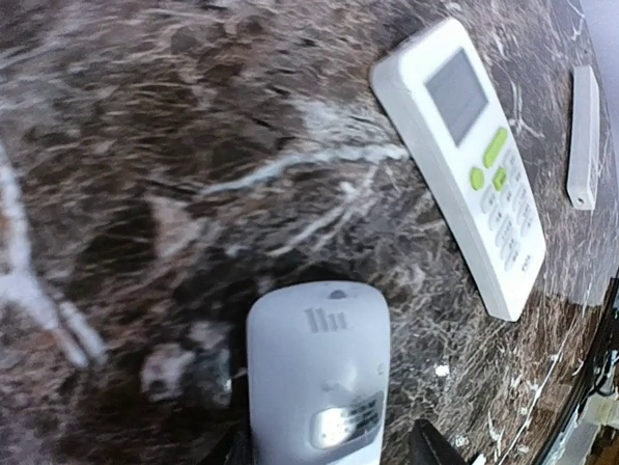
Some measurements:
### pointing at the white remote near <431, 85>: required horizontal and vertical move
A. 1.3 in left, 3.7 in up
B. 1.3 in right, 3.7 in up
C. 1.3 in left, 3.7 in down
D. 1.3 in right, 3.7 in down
B

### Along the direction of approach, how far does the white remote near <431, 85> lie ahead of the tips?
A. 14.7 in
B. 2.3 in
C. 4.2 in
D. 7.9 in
B

